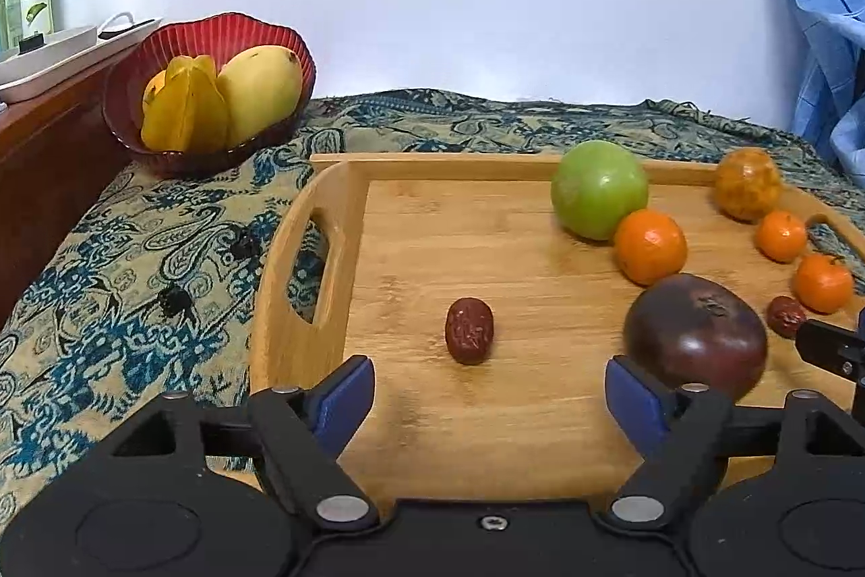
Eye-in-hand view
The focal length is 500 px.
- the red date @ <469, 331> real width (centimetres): 2.2
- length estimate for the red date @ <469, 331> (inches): 1.2
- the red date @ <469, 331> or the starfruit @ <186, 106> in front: red date
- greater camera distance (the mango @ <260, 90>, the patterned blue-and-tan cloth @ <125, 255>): mango
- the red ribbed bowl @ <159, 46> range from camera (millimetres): 433
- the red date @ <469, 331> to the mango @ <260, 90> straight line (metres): 0.305
